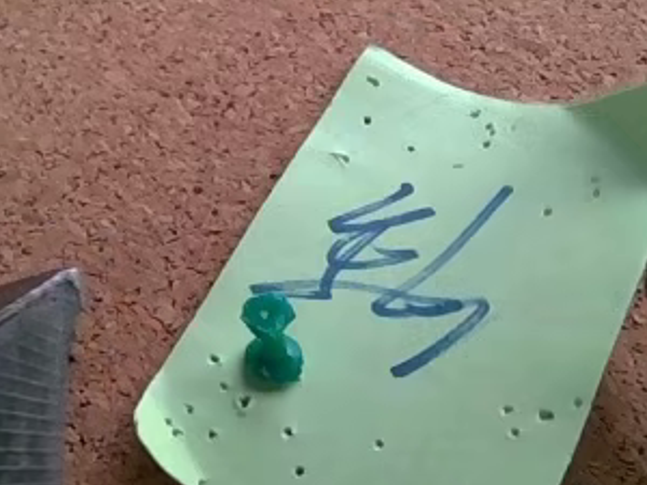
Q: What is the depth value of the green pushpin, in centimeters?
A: Approximately 10.6 cm.
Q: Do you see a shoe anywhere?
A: No.
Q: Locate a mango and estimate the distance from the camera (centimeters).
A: Not visible.
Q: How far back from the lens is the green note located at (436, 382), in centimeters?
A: Approximately 10.8 cm.
